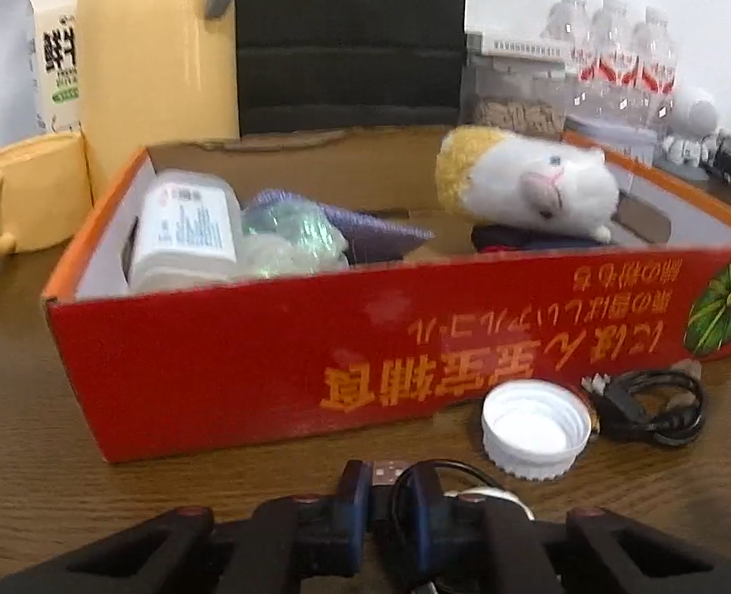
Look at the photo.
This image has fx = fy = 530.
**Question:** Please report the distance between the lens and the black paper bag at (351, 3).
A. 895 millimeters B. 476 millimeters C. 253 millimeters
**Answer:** B

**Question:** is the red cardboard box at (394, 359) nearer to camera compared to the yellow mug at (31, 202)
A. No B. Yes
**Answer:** B

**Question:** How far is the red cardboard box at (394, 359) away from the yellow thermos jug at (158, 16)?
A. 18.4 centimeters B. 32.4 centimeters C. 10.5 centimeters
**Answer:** B

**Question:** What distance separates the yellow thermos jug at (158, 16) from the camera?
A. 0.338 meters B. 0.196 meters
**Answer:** A

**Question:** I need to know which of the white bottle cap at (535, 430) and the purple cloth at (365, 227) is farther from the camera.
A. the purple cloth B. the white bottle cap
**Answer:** A

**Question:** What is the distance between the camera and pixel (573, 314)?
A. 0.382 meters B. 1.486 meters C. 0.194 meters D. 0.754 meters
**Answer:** C

